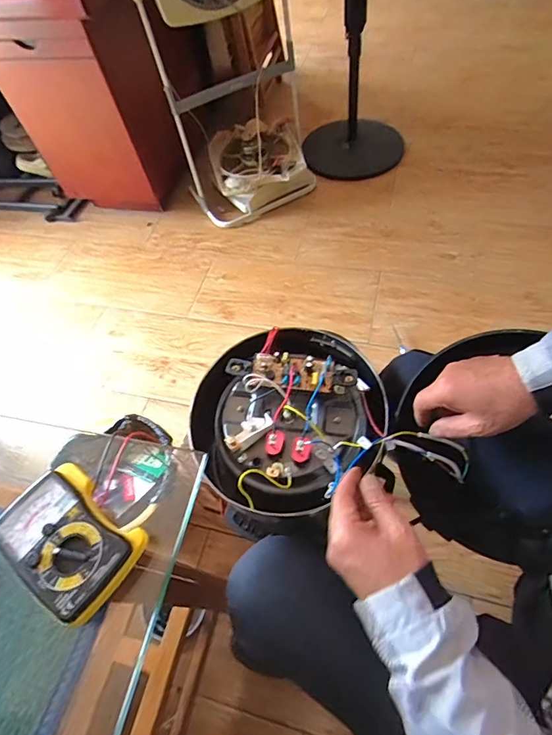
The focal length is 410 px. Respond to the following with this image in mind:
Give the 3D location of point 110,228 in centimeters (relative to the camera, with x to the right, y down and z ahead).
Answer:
(-68.4, -57.8, 168.8)

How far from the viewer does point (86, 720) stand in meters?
0.696

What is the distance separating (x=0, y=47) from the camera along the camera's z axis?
1.216 m

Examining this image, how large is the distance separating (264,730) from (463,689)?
733 millimetres

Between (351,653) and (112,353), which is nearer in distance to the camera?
(351,653)

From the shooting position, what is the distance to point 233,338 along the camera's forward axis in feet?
4.370

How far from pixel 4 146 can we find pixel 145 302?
1.053 m

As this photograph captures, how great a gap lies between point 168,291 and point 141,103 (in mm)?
612

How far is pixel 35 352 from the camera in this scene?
138.2 cm

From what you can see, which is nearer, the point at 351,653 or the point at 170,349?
the point at 351,653

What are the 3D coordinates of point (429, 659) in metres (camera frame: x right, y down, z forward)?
(0.115, 0.218, 0.312)

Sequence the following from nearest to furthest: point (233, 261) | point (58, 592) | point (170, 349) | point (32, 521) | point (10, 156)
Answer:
point (58, 592) → point (32, 521) → point (170, 349) → point (233, 261) → point (10, 156)

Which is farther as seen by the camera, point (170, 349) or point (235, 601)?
point (170, 349)

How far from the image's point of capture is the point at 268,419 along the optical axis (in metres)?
0.558

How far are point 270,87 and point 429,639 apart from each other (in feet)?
6.733

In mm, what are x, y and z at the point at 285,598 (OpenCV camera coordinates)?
(11, 261, 476)

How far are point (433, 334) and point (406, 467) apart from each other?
778mm

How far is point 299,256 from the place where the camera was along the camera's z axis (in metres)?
1.481

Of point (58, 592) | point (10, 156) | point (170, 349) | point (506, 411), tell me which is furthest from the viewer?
point (10, 156)

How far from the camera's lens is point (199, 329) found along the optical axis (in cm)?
135.6

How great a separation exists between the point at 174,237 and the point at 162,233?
5.5cm

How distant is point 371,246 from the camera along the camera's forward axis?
1.460m

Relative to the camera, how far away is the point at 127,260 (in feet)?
5.186
